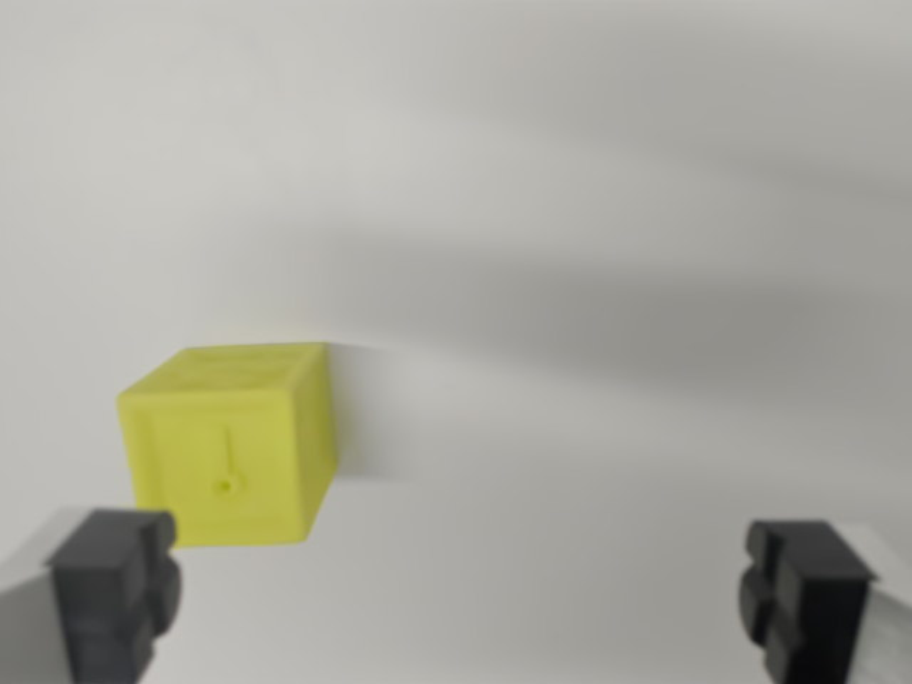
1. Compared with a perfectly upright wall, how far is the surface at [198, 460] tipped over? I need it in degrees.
87 deg.
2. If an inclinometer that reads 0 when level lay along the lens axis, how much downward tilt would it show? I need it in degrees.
75 deg.
